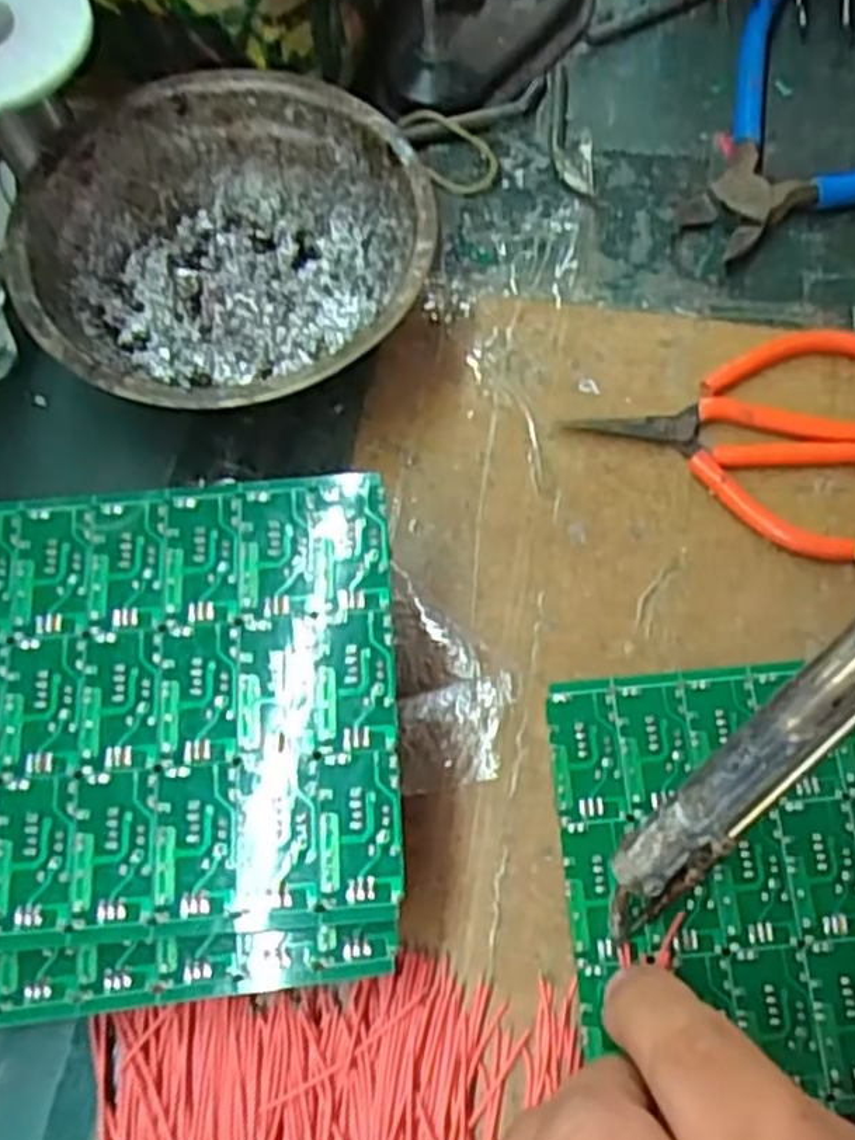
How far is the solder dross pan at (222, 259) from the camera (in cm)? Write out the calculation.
Opposite edges: (5, 241), (439, 238)
Real size ≈ 14.3 cm
Size in the image = sqrt((439 - 5)^2 + (241 - 238)^2) = 434 px
Focal length ≈ 900 px
Depth = focal length * real size / size in the image = 900 * 14.3 / 434 = 29.7 cm
